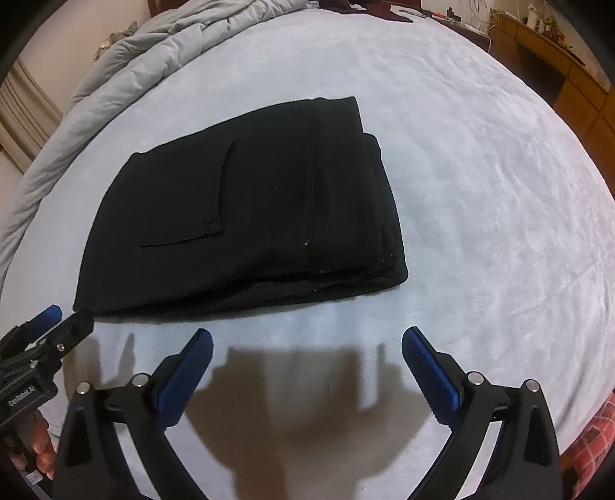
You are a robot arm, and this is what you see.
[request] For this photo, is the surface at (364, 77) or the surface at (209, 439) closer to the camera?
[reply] surface at (209, 439)
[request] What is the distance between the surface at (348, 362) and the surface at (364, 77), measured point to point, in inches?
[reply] 15.8
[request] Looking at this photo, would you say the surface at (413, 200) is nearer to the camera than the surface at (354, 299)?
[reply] Nope.
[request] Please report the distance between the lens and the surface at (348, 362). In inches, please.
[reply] 5.9
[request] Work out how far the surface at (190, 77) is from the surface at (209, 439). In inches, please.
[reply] 27.3
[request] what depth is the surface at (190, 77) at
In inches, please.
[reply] 15.9
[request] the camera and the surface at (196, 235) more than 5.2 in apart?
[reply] Yep.
